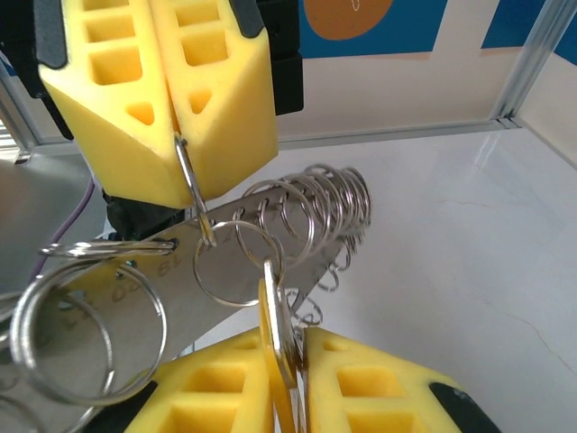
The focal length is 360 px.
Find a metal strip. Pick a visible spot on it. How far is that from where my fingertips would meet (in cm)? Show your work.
Where the fingertips would meet: pixel (291, 343), depth: about 9.4 cm
Metal strip: pixel (547, 32), depth: about 70.1 cm
Ahead = object depth - fingertip depth = 70.1 - 9.4 = 60.7 cm
Right of the fingertips: about 51.9 cm
Down from the fingertips: about -40.2 cm
Straight-line distance = sqrt(ahead^2 + right^2 + down^2) = sqrt(60.7^2 + 51.9^2 + (-40.2)^2) = 89.4 cm
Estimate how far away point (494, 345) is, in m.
0.419
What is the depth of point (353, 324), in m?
0.433
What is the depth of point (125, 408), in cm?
5.7
